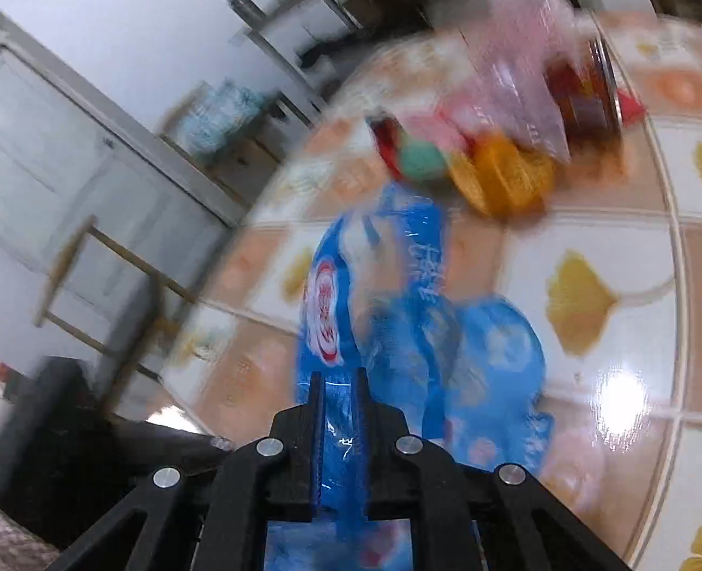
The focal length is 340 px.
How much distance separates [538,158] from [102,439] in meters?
0.28

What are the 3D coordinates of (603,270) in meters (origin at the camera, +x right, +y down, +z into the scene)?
(0.120, -0.009, 0.126)

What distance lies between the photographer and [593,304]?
0.12m

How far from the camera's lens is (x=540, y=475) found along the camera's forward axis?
0.325ft

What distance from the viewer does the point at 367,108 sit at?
383mm

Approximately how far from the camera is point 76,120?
3.669ft

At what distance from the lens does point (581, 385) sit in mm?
109

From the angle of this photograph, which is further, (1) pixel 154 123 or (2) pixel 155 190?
(2) pixel 155 190

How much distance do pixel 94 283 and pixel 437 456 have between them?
183.0 cm

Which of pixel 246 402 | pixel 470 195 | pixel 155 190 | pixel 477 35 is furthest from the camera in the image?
pixel 155 190

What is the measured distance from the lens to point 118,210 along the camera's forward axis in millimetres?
1398

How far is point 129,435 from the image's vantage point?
0.460ft

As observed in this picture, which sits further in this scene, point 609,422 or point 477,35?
point 477,35

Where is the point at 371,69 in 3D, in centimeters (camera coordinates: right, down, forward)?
(4.0, -37.1, 49.0)

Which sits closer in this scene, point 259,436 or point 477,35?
point 259,436

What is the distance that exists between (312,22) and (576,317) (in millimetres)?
1792

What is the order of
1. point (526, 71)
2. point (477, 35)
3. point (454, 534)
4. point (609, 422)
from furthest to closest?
point (477, 35)
point (526, 71)
point (609, 422)
point (454, 534)

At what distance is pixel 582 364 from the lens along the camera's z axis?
4.46 inches

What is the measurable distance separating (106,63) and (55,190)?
67.7 cm

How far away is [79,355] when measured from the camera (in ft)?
4.13

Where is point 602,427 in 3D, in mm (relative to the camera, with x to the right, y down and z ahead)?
(98, 53, 94)

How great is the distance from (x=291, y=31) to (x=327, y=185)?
4.941 feet

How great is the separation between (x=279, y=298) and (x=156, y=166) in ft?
5.58
